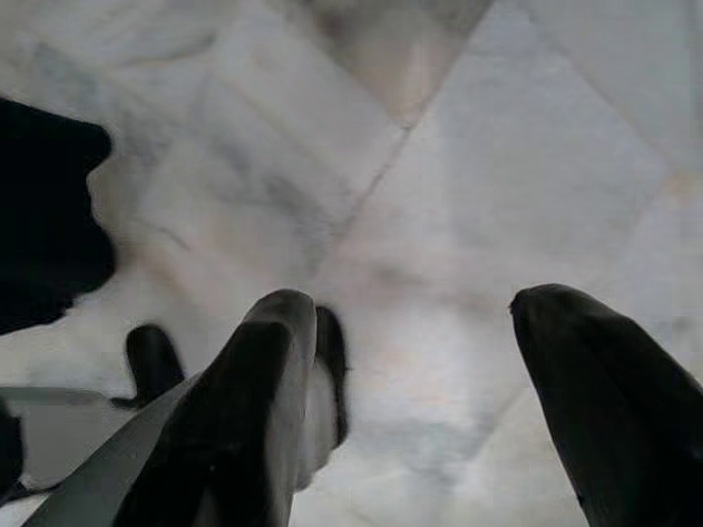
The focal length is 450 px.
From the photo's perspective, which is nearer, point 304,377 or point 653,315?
point 304,377

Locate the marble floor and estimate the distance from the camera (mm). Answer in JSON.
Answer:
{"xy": [495, 163], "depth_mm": 592}

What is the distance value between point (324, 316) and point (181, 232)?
0.239 meters

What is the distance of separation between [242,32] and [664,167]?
0.592 metres

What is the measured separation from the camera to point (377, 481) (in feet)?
2.081

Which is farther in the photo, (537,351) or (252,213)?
(252,213)

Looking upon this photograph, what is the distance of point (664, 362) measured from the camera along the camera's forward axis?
65 mm

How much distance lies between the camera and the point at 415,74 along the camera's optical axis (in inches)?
23.61

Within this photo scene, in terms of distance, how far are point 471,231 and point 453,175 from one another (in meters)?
0.078

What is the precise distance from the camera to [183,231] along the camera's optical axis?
0.640 metres

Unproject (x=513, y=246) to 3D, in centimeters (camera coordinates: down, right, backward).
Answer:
(-2.2, 21.3, -59.4)

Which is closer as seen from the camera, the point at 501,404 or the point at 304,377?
the point at 304,377

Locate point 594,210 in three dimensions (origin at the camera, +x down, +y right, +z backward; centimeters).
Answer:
(-7.0, 31.7, -58.5)

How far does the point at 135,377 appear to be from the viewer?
24.27 inches

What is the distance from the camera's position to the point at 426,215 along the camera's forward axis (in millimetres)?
603

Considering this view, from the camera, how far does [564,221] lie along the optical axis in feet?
1.928

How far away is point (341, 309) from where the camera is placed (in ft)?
2.033

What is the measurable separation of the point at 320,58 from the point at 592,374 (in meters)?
0.623
